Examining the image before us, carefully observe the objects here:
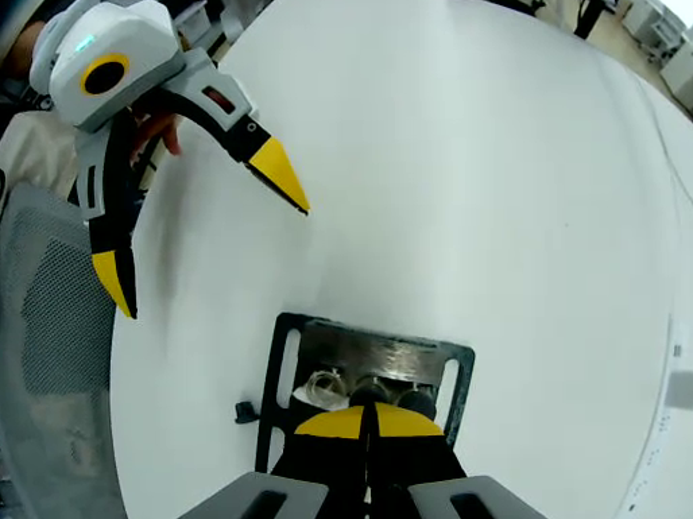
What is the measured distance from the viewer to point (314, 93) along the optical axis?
0.796 ft

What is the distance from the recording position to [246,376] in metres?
0.189

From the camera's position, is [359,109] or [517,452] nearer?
[517,452]

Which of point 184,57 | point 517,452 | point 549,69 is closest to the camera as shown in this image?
point 184,57

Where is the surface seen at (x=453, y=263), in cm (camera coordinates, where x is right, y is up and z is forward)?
(7.5, -0.3, 19.2)

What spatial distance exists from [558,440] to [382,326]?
0.596ft

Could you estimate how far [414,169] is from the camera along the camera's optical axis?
212 mm

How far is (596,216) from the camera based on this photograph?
0.610 ft

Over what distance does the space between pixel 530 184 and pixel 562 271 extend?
0.078m

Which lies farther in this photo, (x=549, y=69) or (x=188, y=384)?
(x=549, y=69)

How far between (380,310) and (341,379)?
0.213 ft

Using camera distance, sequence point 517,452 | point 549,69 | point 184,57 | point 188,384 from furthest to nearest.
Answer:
1. point 549,69
2. point 188,384
3. point 517,452
4. point 184,57

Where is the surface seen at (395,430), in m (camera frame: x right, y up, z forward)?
(0.016, -0.057, 0.082)

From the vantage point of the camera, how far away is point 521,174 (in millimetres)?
202

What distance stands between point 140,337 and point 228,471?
0.140 metres

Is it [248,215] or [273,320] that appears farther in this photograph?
[248,215]

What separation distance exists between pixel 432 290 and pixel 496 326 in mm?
55

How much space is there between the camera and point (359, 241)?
20.3cm

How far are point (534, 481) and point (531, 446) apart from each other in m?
0.040

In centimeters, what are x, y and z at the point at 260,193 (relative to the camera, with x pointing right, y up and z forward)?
(-7.0, 5.4, 22.2)

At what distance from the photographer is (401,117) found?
0.739 ft

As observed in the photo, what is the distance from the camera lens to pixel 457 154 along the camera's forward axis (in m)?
0.212

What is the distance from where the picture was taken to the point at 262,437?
0.173 meters
